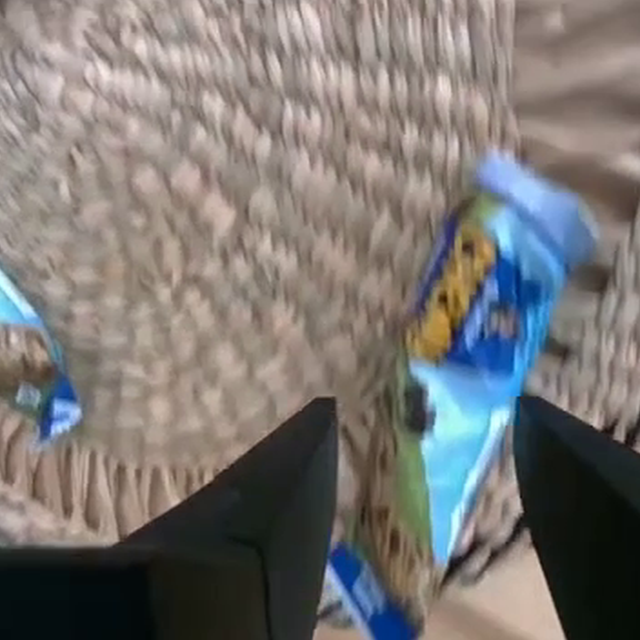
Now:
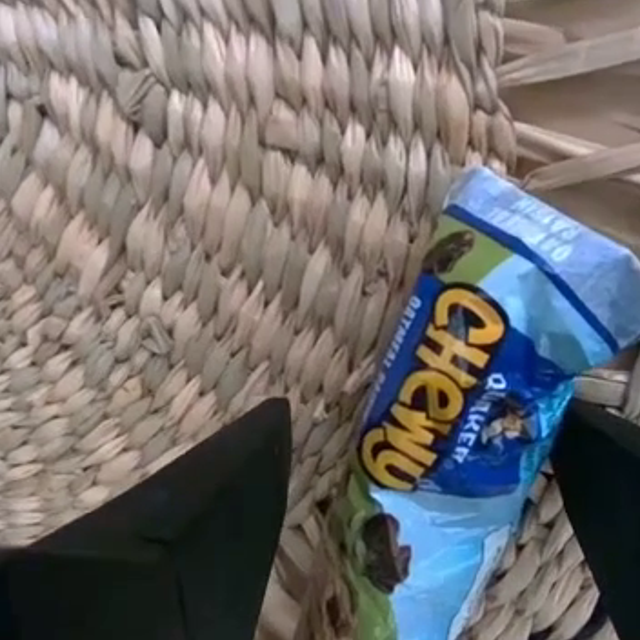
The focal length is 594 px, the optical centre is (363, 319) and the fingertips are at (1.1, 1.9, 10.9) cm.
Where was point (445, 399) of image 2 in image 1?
[457, 302]
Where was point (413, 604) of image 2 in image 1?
[438, 453]
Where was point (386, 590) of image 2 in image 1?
[418, 435]
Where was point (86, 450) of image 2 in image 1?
[208, 362]
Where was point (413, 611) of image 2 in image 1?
[439, 458]
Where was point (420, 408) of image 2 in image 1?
[442, 308]
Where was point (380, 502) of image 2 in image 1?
[416, 377]
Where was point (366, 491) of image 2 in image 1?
[407, 369]
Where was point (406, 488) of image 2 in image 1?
[433, 365]
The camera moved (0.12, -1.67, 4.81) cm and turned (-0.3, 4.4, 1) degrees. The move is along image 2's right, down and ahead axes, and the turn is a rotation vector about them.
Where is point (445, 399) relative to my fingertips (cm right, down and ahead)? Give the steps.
Same point in image 1: (457, 302)
Lens distortion: small
Without the rotation = (457, 302) rotated by (0.3, -4.4, -1) degrees = (410, 298)
Disparity in y = 298 - 399 = -101 px
Pixels from centre = 298 - 319 = -21 px
Depth = (focal length * move down - pixels from centre * move ahead) / disparity = (594 * (-1.67) - (-21) * 4.81) / (-101) = (-991.98 - (-101.01)) / (-101) = -890.97 / (-101) = 8.8 cm
Right of the camera = (x - centre x) * depth / focal length = (445 - 363) * 8.8 / 594 = 1.2 cm
Down from the camera = (y - centre y) * depth / focal length = (399 - 319) * 8.8 / 594 = 1.2 cm
From the fingertips = (right, down, depth) - fingertips = (1.2, 1.2, 8.8) - (1.1, 1.9, 10.9) = (0.1, -0.7, -2.1) cm
Between the fingers? maybe
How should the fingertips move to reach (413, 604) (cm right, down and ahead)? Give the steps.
Same point in image 1: (438, 453)
Lens distortion: small
Without the rotation = (438, 453) rotated by (0.3, -4.4, -1) degrees = (394, 448)
Disparity in y = 448 - 604 = -156 px
Pixels from centre = 448 - 319 = 129 px
Depth = (focal length * move down - pixels from centre * move ahead) / disparity = (594 * (-1.67) - 129 * 4.81) / (-156) = (-991.98 - 620.49) / (-156) = -1612.47 / (-156) = 10.3 cm
Right of the camera = (x - centre x) * depth / focal length = (413 - 363) * 10.3 / 594 = 0.9 cm
Down from the camera = (y - centre y) * depth / focal length = (604 - 319) * 10.3 / 594 = 4.9 cm
From the fingertips = (right, down, depth) - fingertips = (0.9, 4.9, 10.3) - (1.1, 1.9, 10.9) = (-0.2, 3.0, -0.6) cm
Between the fingers? no
